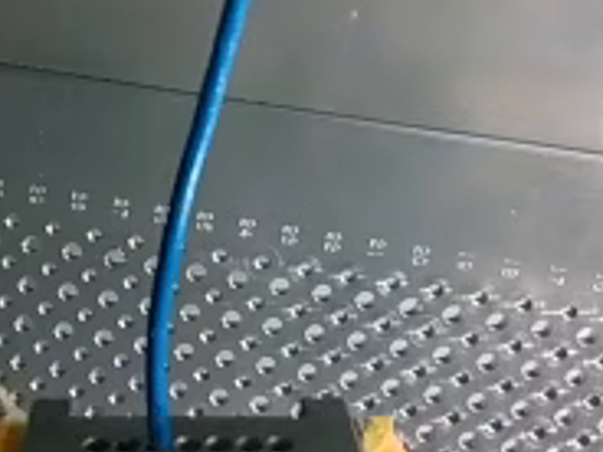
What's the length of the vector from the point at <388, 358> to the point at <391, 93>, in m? 0.122m
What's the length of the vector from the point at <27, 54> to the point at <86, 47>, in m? 0.027m
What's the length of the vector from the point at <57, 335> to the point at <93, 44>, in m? 0.139m
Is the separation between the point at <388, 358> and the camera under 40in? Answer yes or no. yes
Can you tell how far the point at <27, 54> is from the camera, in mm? 442mm
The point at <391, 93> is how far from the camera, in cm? 44.7cm
